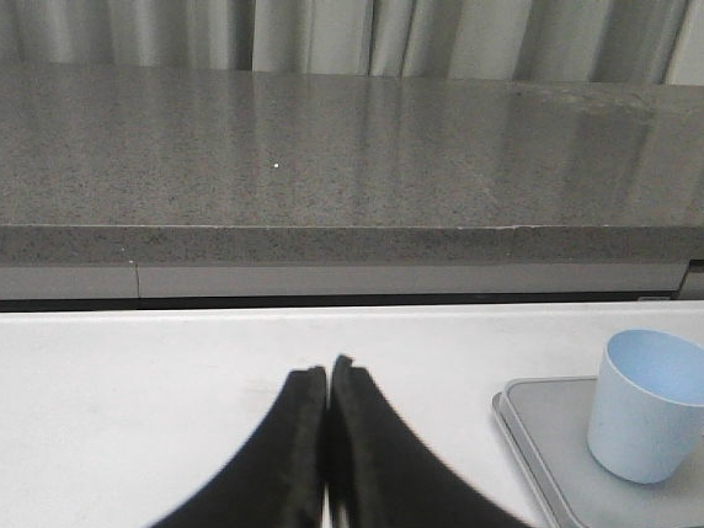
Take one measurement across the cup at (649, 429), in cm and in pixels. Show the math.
Real size ≈ 10.2 cm
Opposite edges: (636, 482), (673, 334)
Size in pixels = √((673 - 636)² + (482 - 334)²) = 153 px
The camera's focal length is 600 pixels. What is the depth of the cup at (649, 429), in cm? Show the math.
Distance = focal length · real size / size in pixels = 600 · 10.2 / 153 = 40.0 cm
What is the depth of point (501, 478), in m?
0.45
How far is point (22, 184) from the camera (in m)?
0.62
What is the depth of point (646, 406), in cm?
36.9
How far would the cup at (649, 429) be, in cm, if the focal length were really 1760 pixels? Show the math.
Distance = focal length · real size / size in pixels = 1760 · 10.2 / 153 = 117.3 cm
